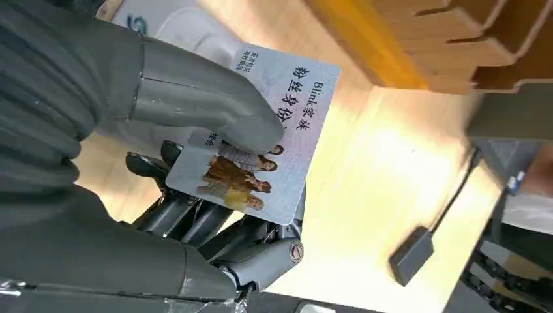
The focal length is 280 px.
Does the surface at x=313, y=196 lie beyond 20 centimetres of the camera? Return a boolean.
true
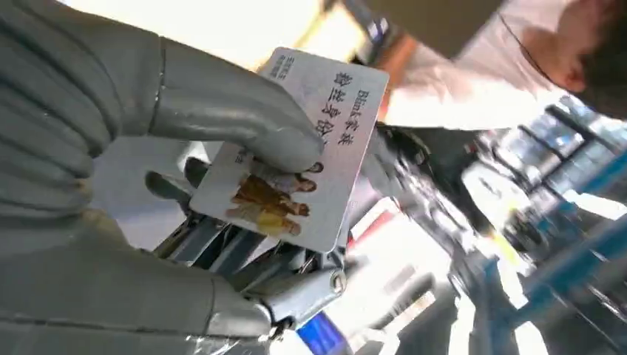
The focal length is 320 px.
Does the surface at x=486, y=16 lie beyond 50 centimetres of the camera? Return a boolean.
false
